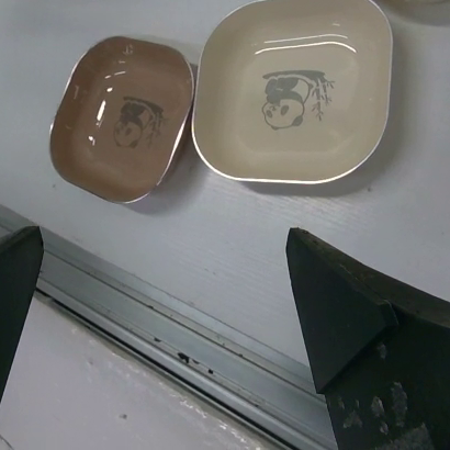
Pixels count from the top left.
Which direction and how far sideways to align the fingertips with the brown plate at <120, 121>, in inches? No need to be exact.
2in left
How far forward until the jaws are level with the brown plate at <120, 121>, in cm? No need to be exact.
around 24cm
